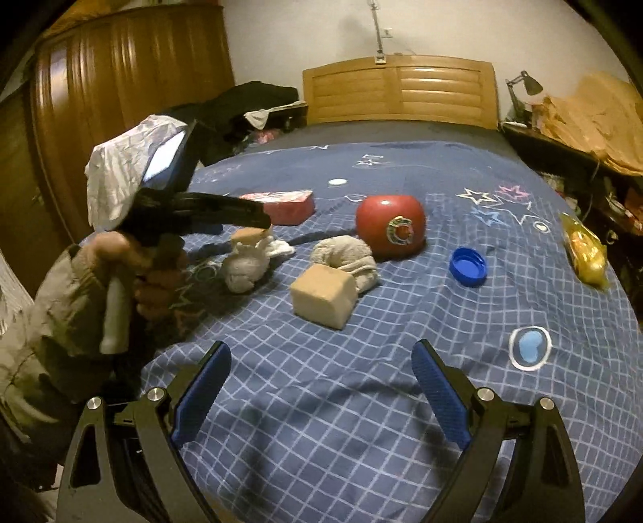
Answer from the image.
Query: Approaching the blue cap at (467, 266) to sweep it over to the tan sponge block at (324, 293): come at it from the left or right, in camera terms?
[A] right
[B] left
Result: [A] right
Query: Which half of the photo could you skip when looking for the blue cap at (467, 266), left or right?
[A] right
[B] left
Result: [B] left
